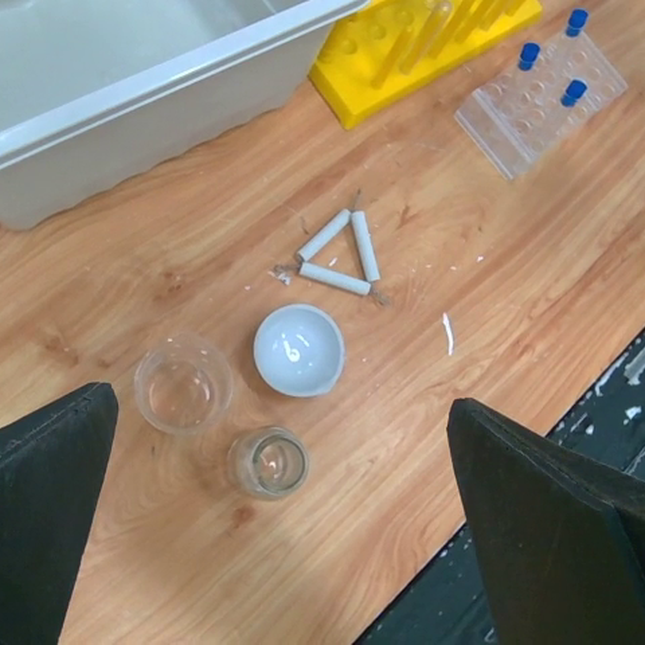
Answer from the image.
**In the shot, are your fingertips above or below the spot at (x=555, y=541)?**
The fingertips appear above the spot at (x=555, y=541) in the shot.

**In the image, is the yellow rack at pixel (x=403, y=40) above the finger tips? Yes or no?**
Yes.

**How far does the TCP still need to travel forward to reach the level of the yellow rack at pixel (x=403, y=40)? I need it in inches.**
14.1in in the pointing direction.

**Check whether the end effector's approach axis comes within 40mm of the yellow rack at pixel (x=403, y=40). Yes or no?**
No.

